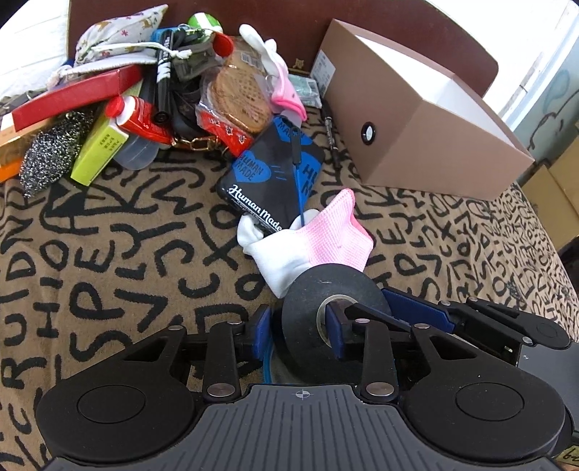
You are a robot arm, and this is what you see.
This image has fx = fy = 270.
Please tell me the depth of point (503,175) as seen from the camera. Answer in a sentence.

Point (503,175) sits 320 millimetres from the camera.

Next: point (360,66) or point (79,349), which is closer to the camera? Answer in a sentence.

Between point (360,66) and point (79,349), the one closer to the camera is point (79,349).

So how far away from us is point (494,221) in this picture? Answer in a sentence.

The image puts point (494,221) at a depth of 370 millimetres.

what depth is point (194,370) at
Answer in a sentence.

The range from the camera to point (194,370) is 131 millimetres.

